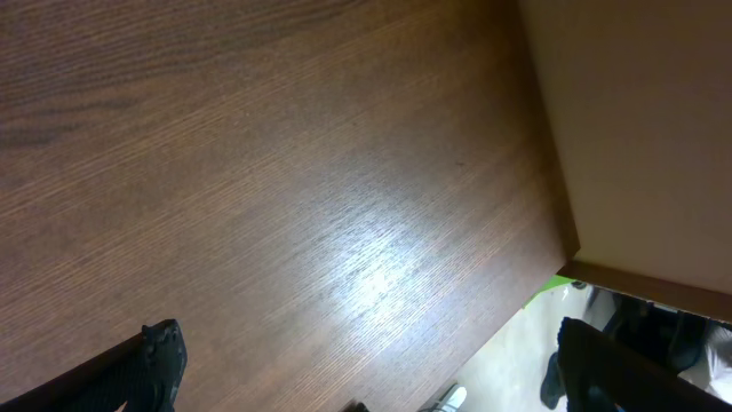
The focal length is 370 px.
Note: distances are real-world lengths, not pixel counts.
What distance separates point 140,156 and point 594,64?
41.7 cm

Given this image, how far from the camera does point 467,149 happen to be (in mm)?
382

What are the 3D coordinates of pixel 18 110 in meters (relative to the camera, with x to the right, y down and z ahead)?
(-0.200, -0.055, 0.214)

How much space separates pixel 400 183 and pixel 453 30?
0.158 meters

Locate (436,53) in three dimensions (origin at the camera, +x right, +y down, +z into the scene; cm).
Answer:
(7.0, -14.3, 35.0)

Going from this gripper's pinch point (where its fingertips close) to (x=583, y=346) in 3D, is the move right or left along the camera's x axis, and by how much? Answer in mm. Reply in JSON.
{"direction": "right", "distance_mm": 50}

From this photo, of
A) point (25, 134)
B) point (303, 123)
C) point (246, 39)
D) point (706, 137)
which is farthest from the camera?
point (706, 137)

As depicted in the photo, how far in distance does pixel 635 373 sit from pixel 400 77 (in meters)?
0.305

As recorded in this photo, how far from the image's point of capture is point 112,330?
249 millimetres

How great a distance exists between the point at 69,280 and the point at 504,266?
0.404 m

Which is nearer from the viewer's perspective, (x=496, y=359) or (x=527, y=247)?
(x=527, y=247)

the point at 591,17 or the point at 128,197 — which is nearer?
the point at 128,197

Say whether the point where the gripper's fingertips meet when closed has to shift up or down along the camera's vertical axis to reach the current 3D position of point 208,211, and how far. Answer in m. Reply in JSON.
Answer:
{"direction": "up", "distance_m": 0.030}

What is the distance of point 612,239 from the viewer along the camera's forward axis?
448mm

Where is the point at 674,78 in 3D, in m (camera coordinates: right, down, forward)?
(0.277, -0.112, 0.326)

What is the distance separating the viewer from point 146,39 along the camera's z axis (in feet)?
0.785

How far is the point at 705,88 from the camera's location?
0.314m

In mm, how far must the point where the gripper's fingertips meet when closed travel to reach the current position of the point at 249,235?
211

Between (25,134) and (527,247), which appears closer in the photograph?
(25,134)

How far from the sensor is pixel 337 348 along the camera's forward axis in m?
0.336

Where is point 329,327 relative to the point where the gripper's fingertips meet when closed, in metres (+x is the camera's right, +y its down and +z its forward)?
(-0.029, 0.075, 0.235)

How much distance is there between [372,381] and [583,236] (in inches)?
13.00

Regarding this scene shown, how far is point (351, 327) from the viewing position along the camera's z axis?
340mm

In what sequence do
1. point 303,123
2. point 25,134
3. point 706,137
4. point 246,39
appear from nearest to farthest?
point 25,134
point 246,39
point 303,123
point 706,137

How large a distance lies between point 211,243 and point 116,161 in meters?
0.082

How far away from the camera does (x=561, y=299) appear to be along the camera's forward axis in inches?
63.22

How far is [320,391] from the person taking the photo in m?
0.333
